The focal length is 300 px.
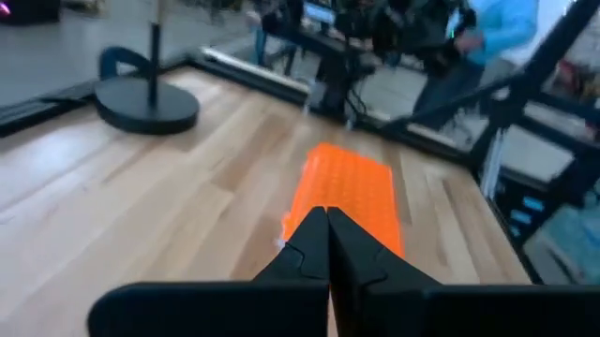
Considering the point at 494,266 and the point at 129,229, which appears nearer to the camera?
the point at 129,229

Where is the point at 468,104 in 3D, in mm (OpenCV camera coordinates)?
(378, -152, 685)

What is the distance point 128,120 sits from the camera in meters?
0.444

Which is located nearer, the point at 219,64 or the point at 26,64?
the point at 219,64

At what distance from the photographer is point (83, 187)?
34.2cm

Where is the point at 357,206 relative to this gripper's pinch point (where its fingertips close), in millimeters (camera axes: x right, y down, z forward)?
(56, 23, 252)

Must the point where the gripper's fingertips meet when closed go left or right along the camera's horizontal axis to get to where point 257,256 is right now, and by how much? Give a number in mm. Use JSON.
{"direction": "left", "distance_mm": 60}

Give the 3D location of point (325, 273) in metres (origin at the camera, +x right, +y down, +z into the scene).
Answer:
(0.005, 0.022, 0.064)

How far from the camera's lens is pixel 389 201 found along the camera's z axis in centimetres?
38.7

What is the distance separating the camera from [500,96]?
0.664m

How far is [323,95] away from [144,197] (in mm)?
486

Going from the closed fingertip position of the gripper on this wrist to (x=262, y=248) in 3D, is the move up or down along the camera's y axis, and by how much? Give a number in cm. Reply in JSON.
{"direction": "down", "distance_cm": 7.0}

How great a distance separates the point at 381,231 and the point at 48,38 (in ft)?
11.663

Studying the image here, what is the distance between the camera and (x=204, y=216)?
0.361 metres

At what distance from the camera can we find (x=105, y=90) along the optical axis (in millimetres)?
479

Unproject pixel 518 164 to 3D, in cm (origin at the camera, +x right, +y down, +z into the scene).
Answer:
(54.8, -1.7, 75.9)

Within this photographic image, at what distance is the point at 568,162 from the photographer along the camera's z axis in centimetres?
72.1

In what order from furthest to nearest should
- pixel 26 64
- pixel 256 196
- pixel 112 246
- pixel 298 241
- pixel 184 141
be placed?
1. pixel 26 64
2. pixel 184 141
3. pixel 256 196
4. pixel 112 246
5. pixel 298 241

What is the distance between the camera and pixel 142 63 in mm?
594

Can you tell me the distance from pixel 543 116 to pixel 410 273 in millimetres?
820

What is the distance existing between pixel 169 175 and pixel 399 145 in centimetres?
52.4

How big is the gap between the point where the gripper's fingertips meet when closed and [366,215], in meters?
0.252

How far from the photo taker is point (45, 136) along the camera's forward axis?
39.3cm

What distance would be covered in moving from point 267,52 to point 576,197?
5.667 feet

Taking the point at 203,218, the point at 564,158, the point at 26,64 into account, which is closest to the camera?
the point at 203,218

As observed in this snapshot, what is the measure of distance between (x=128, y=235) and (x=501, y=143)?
0.742 metres

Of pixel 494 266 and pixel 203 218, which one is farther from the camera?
pixel 494 266
